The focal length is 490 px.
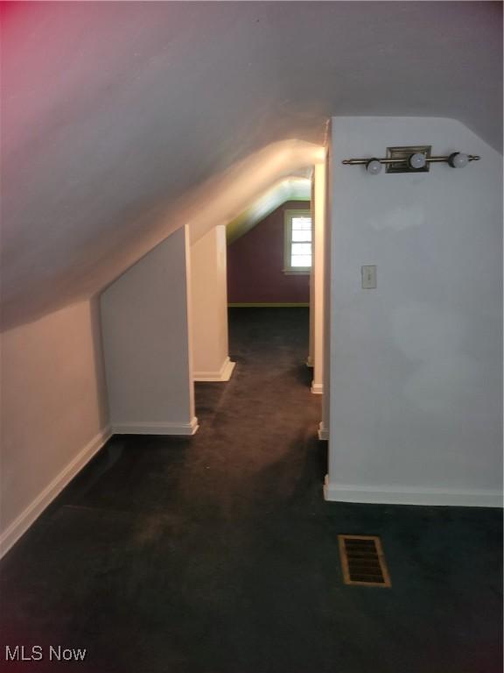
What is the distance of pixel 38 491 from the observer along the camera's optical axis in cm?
230

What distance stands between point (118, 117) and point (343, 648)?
165 centimetres

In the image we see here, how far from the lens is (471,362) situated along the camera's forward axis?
2.26 meters

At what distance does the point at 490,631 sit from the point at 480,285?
1372mm

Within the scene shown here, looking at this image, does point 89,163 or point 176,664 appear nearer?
point 89,163

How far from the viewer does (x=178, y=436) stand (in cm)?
320

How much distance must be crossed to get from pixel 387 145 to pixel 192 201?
3.24 ft

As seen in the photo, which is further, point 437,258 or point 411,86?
point 437,258

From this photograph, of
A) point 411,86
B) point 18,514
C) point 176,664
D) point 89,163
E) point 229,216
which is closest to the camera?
point 89,163

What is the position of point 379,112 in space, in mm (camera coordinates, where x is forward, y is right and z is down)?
(2082, 545, -958)

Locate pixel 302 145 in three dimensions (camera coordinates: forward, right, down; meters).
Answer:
(2.78, 0.29, -1.09)

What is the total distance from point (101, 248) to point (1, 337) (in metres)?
0.55

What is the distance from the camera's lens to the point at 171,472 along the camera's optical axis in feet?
8.84

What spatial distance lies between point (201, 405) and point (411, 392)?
192 centimetres

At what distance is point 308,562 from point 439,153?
1814 mm

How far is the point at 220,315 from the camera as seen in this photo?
4574 millimetres

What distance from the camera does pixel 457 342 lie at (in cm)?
225

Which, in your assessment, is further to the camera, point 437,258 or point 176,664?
point 437,258

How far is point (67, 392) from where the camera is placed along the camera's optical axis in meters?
2.60

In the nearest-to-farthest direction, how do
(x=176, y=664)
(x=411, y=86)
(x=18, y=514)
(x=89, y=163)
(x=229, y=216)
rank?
(x=89, y=163) → (x=176, y=664) → (x=411, y=86) → (x=18, y=514) → (x=229, y=216)

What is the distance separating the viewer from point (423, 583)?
5.91 feet

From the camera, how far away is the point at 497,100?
1.73 m

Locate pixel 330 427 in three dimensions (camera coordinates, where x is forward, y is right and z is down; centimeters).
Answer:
(237, 38, 44)
